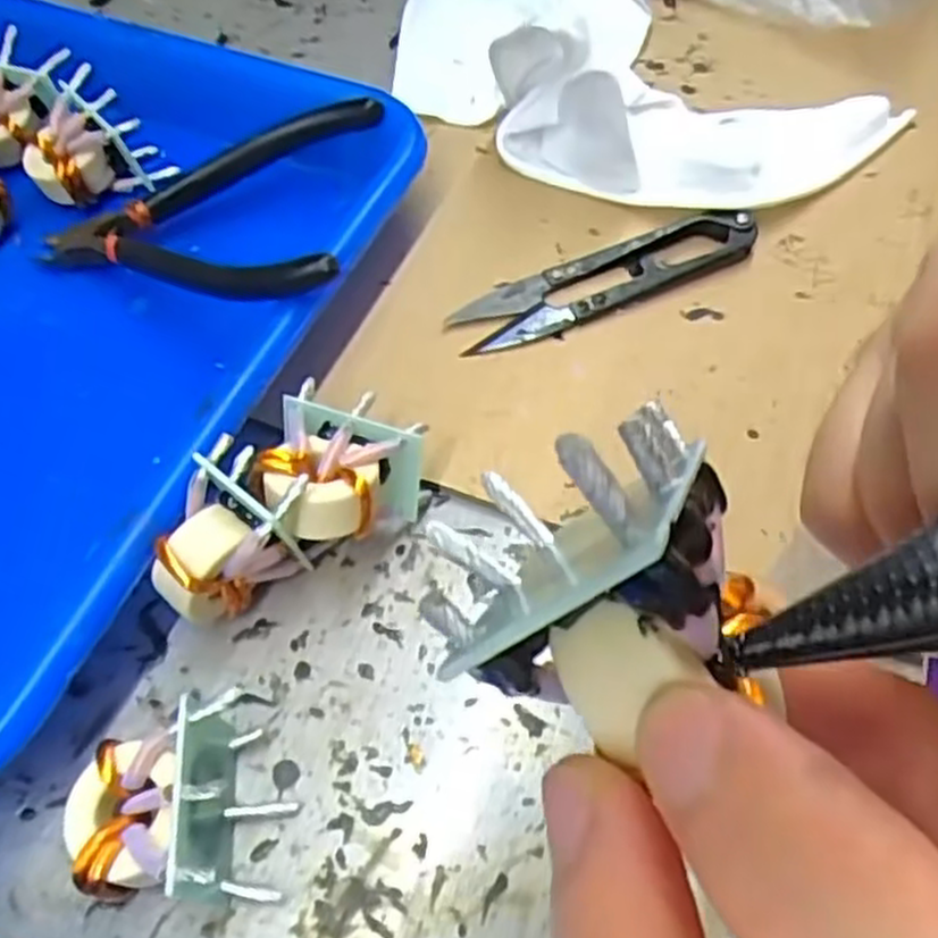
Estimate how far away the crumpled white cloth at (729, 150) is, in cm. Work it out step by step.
Edge pixels: (488, 48), (895, 137)
True span ≈ 13.8 cm
Span in the image = √((895 − 488)² + (137 − 48)²) = 417 px
Focal length ≈ 880 px
Depth = focal length × true span / span in the image = 880 × 13.8 / 417 = 29.1 cm
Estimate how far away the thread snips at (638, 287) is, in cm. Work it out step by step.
Edge pixels: (444, 328), (753, 215)
True span ≈ 10.4 cm
Span in the image = √((753 − 444)² + (328 − 215)²) = 329 px
Depth = focal length × true span / span in the image = 880 × 10.4 / 329 = 27.8 cm
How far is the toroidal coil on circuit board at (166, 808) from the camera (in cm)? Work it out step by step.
Edge pixels: (63, 808), (300, 808)
True span ≈ 5.0 cm
Span in the image = 300 − 63 = 237 px
Depth = focal length × true span / span in the image = 880 × 5.0 / 237 = 18.6 cm
